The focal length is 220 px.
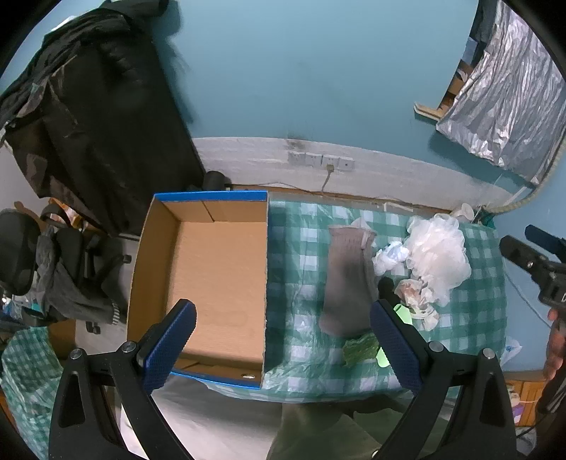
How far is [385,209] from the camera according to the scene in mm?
1256

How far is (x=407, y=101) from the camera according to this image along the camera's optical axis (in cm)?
62.4

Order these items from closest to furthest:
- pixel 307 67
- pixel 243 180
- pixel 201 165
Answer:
pixel 307 67 < pixel 201 165 < pixel 243 180

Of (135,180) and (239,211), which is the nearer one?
(239,211)

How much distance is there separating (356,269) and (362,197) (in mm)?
1010

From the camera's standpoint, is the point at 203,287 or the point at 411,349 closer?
the point at 411,349

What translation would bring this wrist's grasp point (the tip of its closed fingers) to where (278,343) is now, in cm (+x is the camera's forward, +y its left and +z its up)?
(23.1, 0.6, -15.6)

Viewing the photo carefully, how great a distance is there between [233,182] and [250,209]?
3.187ft

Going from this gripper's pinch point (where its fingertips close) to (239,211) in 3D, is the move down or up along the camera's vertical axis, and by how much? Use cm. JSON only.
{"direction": "up", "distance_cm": 8.6}

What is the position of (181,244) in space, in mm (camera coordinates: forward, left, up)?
(437, 217, -14)

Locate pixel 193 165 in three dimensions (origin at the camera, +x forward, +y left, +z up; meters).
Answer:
(1.053, 0.472, 0.390)

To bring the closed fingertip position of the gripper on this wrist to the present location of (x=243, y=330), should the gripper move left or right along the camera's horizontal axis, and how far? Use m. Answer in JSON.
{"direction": "left", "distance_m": 0.070}

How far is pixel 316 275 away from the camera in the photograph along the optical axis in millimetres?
412

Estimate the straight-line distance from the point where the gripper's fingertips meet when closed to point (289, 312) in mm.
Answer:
274

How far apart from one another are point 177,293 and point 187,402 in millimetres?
550

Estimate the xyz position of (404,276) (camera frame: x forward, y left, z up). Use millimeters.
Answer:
(406, -263, -82)

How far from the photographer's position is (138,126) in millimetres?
561

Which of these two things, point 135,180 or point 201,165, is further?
point 201,165

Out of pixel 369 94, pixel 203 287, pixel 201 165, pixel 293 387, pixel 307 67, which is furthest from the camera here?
pixel 201 165

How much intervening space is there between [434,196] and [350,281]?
117.9 centimetres

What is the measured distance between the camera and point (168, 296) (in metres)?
0.39

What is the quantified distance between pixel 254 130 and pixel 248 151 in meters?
0.15

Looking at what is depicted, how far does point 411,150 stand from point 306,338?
0.97m

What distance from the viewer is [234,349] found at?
353 millimetres

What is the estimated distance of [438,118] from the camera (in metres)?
0.61

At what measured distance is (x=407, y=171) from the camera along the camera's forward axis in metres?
0.99

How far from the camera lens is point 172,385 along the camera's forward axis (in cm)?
67.3
